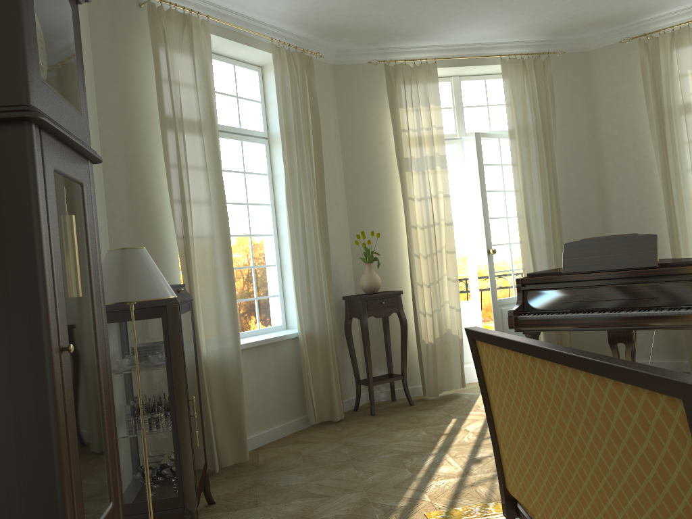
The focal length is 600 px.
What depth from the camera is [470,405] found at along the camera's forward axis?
558 centimetres

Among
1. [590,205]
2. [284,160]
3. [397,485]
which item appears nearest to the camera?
[397,485]

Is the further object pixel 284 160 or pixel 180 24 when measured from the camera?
pixel 284 160

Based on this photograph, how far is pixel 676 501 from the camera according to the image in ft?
4.31

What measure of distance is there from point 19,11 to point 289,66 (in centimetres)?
411

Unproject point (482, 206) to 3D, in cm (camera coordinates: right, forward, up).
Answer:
(145, 633, 56)

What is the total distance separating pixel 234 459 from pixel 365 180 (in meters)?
3.08

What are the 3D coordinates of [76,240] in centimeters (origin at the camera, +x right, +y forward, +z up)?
(-78, 173, 5)

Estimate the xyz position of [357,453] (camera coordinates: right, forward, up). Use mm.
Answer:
(88, 4478, -1447)

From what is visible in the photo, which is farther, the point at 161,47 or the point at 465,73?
the point at 465,73

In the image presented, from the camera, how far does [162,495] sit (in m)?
3.07

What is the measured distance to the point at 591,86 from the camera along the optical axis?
6539 millimetres

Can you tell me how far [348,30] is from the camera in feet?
18.4

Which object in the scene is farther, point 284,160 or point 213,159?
point 284,160

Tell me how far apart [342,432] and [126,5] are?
372 cm

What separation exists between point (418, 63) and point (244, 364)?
11.9 ft

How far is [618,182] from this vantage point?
6.42 metres

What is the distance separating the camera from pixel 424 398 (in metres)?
6.07

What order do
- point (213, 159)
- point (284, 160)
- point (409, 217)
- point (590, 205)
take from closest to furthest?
point (213, 159) < point (284, 160) < point (409, 217) < point (590, 205)

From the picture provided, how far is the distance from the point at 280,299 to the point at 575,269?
264 centimetres

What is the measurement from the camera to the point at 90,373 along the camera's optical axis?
1.75m

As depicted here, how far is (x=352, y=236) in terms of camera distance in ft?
20.2

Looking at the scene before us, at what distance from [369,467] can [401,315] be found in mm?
1937
